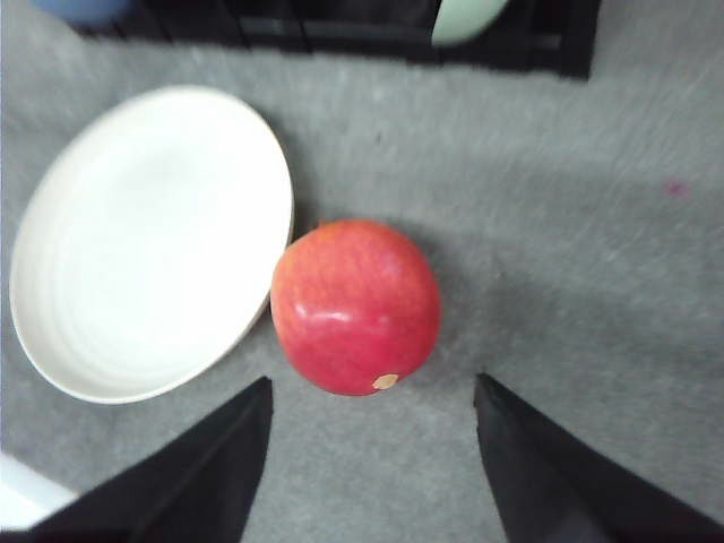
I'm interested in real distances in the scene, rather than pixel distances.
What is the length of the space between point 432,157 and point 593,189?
3.40 inches

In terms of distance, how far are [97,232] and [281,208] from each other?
0.491 ft

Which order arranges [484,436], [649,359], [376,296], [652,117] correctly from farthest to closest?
[652,117], [649,359], [376,296], [484,436]

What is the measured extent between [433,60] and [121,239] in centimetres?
23.2

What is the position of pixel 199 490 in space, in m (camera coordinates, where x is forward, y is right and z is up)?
(0.082, -0.027, -0.035)

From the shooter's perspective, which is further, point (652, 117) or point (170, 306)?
point (170, 306)

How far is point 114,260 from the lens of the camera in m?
0.340

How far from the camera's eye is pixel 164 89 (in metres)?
0.376

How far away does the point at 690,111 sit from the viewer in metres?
0.253

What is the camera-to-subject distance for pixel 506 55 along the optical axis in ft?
0.918

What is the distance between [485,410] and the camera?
111 mm

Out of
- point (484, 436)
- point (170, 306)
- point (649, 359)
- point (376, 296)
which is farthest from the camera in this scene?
point (170, 306)

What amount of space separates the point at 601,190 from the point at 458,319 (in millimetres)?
95

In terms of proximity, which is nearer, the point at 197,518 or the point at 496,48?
the point at 197,518

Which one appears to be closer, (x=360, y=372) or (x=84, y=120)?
(x=360, y=372)

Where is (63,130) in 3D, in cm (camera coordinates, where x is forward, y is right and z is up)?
(39.6, -23.7, 10.8)

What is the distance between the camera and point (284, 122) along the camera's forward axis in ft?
1.090

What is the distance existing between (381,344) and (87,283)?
0.235 m

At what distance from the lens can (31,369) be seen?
339 millimetres

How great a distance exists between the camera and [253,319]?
268mm

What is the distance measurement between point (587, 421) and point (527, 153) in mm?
137

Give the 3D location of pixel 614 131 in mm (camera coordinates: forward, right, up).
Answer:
(262, 124, 71)

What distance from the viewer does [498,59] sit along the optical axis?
0.285m
